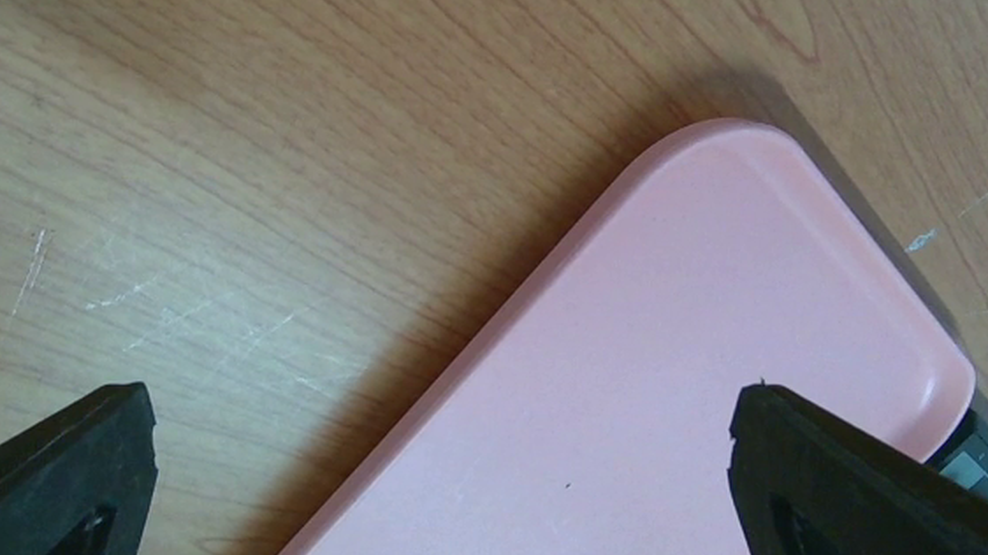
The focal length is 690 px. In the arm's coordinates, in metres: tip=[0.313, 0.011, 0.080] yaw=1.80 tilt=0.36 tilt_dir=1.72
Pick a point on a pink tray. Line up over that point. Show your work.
Pink tray: at (556, 466)
Where the gripper would land: (336, 208)
Offset right in the image ~ 0.062 m
Offset up in the image ~ -0.104 m
Image right, in the arm's axes = (cos(yaw), sin(yaw)) = (cos(1.80), sin(1.80)) = (-0.227, 0.974)
Image up, in the arm's axes = (-sin(yaw), cos(yaw)) = (-0.974, -0.227)
Move = offset right * image right + offset up * image up = 0.062 * (-0.227, 0.974) + (-0.104) * (-0.974, -0.227) = (0.087, 0.084) m
Target = tip + move = (0.313, 0.011) + (0.087, 0.084) = (0.400, 0.095) m
Distance to move = sqrt(0.087**2 + 0.084**2) = 0.121 m
Lined up already (within 0.02 m)? 0.121 >= 0.02, so no
